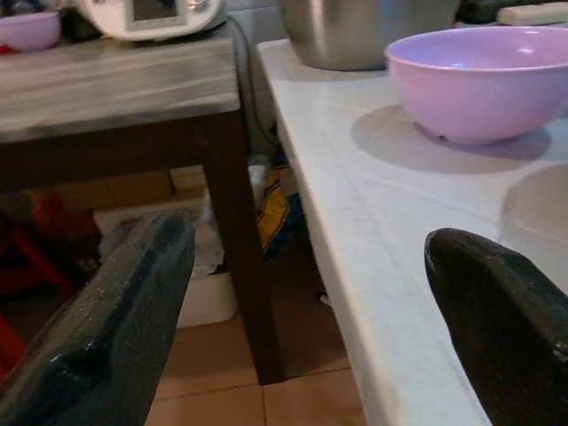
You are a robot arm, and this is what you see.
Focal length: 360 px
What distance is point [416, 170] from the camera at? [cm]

25.0 centimetres.

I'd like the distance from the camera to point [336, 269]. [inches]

Estimated at 7.1 inches.

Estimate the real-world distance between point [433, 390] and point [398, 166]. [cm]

16.5 centimetres

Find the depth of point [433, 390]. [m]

I'd say 0.126 metres.

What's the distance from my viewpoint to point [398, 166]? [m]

Roughly 0.257 metres.

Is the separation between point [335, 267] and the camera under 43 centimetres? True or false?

True.

